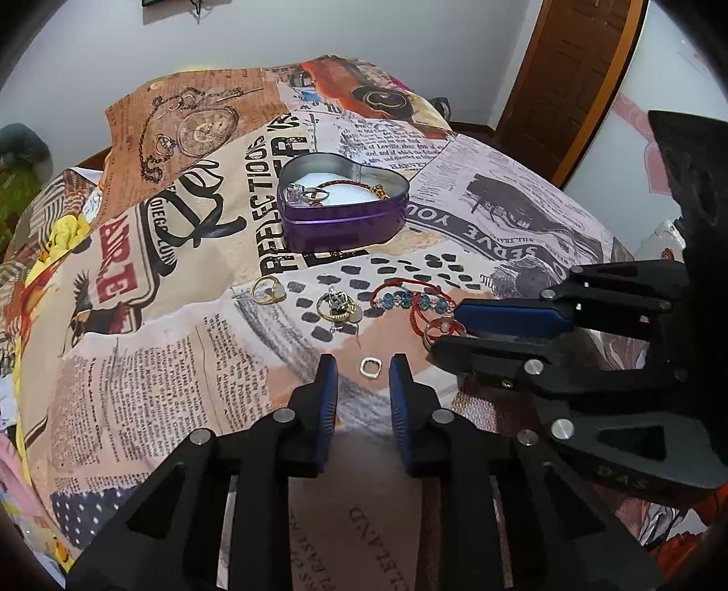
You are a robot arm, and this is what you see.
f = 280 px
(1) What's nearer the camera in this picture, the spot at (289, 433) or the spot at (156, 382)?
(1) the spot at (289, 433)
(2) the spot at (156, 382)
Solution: (1)
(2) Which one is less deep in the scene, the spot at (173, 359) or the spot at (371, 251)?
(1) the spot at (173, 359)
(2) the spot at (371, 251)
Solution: (1)
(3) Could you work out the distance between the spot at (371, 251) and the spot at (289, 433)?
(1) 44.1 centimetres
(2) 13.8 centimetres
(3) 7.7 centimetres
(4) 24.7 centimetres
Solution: (2)
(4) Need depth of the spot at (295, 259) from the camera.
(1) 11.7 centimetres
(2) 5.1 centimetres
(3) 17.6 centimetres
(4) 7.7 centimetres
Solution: (3)
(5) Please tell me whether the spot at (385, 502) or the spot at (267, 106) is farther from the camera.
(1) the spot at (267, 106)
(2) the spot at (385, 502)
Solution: (1)
